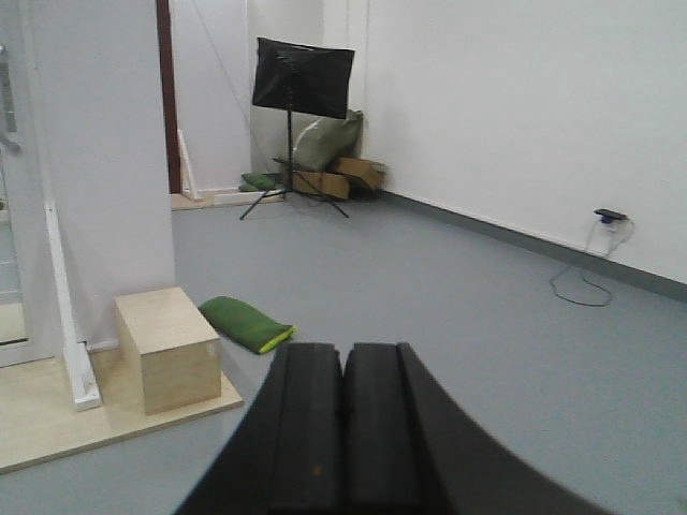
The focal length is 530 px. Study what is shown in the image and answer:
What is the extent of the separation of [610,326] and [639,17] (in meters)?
1.586

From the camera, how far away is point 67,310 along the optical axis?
1.715 meters

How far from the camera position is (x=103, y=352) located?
1.986 metres

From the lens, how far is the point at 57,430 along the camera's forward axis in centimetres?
154.9

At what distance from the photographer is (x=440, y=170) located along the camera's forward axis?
4.056 metres

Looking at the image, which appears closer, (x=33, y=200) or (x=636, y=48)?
(x=33, y=200)

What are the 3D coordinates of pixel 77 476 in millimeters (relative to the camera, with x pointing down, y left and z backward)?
(624, 697, -1406)

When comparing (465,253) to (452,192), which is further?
(452,192)

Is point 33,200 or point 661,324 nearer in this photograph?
point 33,200

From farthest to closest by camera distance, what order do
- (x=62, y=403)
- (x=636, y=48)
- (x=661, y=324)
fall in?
1. (x=636, y=48)
2. (x=661, y=324)
3. (x=62, y=403)

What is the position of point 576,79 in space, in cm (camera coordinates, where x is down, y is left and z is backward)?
(-91.1, -132.6, -304.6)

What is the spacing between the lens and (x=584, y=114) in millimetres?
3035

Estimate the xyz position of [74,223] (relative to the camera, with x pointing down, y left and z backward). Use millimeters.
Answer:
(-57, 935, -1864)

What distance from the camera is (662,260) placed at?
277.9 centimetres

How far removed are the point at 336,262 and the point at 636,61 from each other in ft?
6.276

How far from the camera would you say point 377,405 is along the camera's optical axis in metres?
0.102

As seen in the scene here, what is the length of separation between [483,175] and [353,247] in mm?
1076

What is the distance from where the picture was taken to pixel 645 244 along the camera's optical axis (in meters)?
2.843

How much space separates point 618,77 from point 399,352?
126.69 inches

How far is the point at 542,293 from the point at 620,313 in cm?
37.0

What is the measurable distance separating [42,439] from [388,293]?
1633 mm

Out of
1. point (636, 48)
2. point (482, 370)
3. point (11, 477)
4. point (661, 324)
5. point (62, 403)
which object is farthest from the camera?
point (636, 48)

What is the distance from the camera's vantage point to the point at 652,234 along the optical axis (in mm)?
2804
